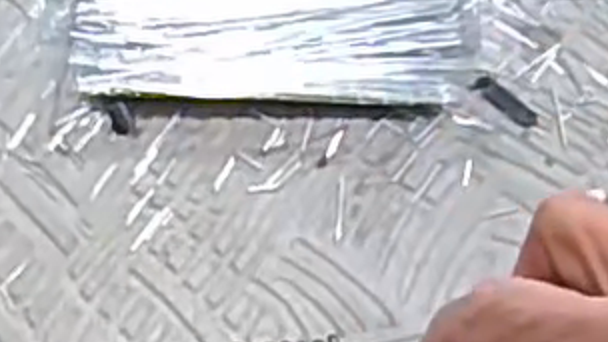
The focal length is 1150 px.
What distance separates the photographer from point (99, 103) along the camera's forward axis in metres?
0.368

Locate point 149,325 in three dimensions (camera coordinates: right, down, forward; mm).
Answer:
(-44, 43, 324)

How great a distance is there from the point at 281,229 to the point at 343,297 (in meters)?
0.029

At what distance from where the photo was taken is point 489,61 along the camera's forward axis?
376mm

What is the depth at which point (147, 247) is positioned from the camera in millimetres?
339

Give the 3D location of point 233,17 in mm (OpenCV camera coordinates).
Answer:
(-24, -52, 387)

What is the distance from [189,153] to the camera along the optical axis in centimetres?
35.8

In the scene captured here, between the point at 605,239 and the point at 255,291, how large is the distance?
103mm

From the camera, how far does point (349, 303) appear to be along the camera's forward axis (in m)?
0.327

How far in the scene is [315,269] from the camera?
334mm

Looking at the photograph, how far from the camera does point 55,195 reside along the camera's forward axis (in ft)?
1.147

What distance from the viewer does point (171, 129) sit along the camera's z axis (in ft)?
1.192

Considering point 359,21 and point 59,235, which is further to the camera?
point 359,21

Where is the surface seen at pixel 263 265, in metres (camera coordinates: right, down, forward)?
(-0.012, 0.027, 0.335)

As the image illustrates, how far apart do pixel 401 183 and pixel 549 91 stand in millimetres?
59

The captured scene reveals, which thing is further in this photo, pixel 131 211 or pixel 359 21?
pixel 359 21

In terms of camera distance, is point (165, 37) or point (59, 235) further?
point (165, 37)

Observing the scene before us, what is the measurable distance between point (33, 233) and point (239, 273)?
2.51 inches

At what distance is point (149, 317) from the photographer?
1.069ft

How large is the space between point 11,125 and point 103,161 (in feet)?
0.113

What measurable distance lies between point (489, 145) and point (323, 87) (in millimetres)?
56
